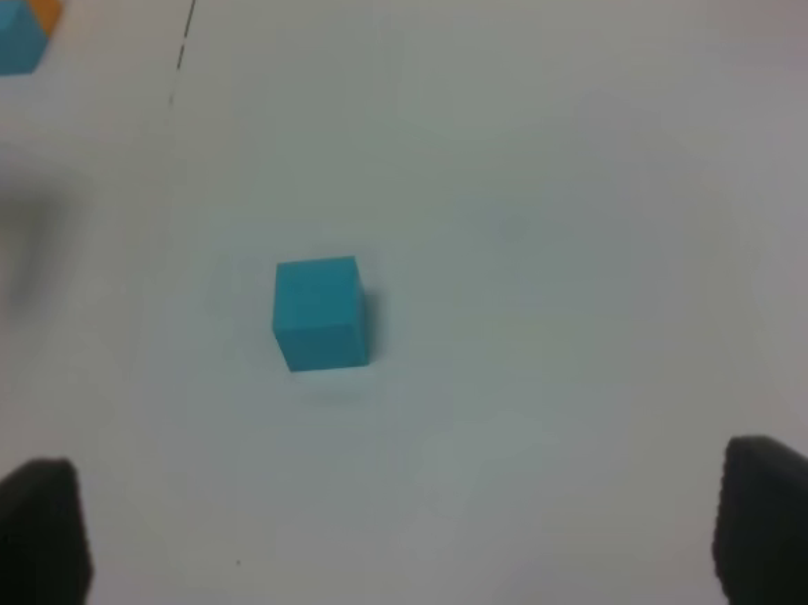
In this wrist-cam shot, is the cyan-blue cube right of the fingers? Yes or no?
no
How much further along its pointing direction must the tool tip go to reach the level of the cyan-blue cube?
about 10.1 in
